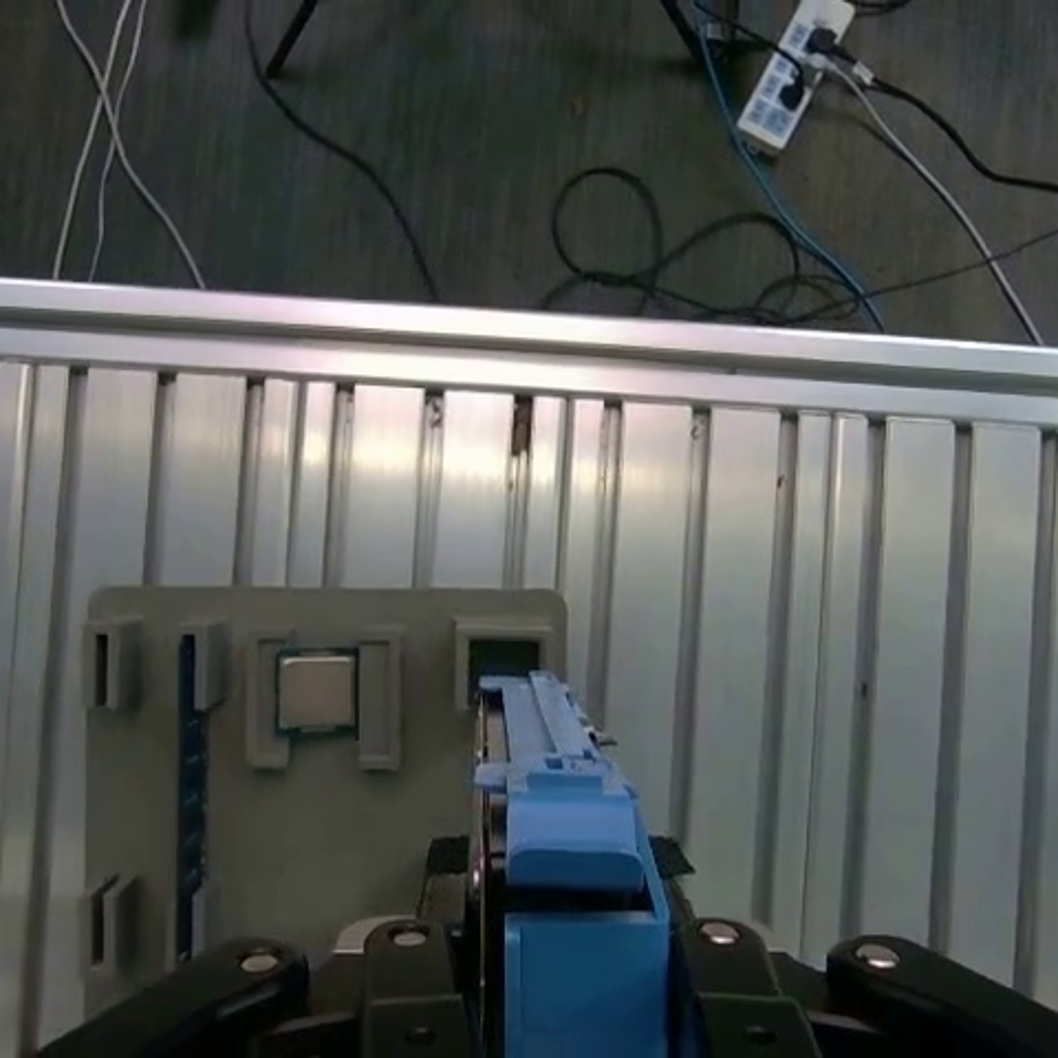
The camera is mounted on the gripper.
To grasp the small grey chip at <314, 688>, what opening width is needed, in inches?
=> 1.3
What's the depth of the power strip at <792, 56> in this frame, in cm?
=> 121.5
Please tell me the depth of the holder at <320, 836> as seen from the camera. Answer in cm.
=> 37.4
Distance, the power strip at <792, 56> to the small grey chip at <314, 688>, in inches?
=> 48.4
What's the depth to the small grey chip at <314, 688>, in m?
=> 0.368
